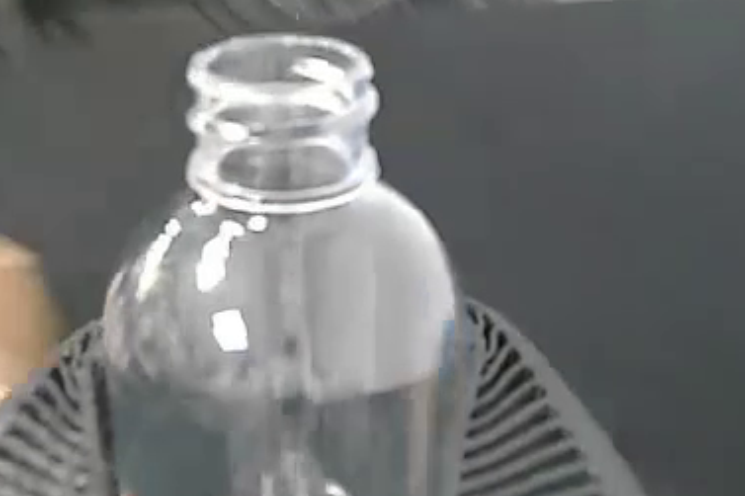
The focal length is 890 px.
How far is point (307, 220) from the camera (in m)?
0.10
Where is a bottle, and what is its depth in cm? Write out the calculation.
Position in the image: (291, 346)
Edges: (103, 343), (473, 343)
Apparent size = 473 - 103 = 370 px
Real size ≈ 4.5 cm
Depth = focal length × real size / apparent size = 890 × 4.5 / 370 = 10.8 cm
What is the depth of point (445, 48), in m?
0.45
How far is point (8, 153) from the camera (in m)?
0.43
